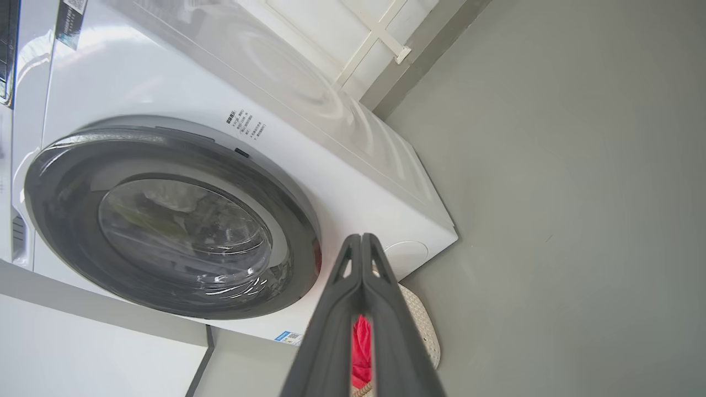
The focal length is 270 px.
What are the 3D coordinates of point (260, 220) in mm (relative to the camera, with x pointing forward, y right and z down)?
(461, -159, 3)

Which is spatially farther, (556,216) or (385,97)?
(385,97)

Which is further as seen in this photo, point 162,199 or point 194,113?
point 162,199

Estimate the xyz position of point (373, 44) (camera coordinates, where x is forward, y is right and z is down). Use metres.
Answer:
(1.131, 0.085, -0.739)

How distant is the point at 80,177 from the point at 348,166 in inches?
15.42

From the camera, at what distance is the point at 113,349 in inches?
67.26

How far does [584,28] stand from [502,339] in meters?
0.68

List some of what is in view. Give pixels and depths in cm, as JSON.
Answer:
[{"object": "machine", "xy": [353, 166], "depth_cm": 44.0}]

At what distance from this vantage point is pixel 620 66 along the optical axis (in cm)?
45.6

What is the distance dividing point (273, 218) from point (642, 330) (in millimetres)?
512

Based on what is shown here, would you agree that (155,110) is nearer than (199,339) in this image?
Yes

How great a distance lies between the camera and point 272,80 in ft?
1.46

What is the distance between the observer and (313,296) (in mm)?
666

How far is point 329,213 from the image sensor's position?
49.4cm

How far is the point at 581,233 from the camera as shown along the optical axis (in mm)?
400

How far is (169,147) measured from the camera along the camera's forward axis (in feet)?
1.12

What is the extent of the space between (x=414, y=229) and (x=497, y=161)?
0.851 feet

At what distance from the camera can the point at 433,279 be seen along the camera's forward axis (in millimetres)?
604
